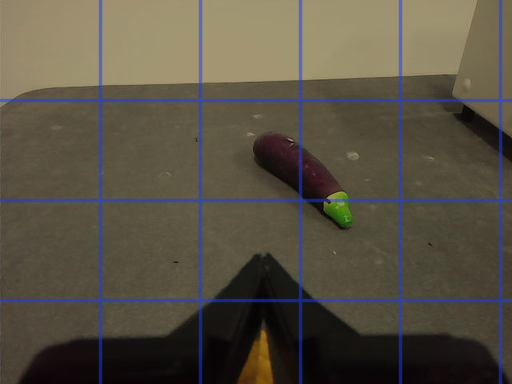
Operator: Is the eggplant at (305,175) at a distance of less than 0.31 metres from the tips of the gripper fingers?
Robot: yes
